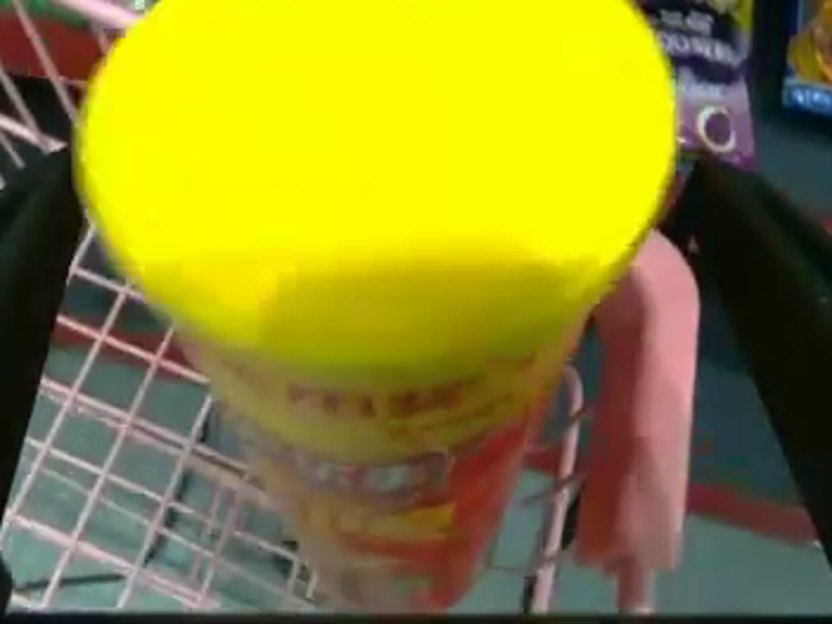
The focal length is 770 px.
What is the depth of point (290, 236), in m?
0.084
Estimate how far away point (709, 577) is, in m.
0.812
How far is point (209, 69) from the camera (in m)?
0.098
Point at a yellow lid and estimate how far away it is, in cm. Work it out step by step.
Location: (378, 126)
Endpoints: (78, 173), (673, 118)
Size in pixels = sqrt((673 - 78)^2 + (173 - 118)^2) = 598 px
Real size: about 7.2 cm
Distance = focal length * real size / size in pixels = 770 * 7.2 / 598 = 9.3 cm
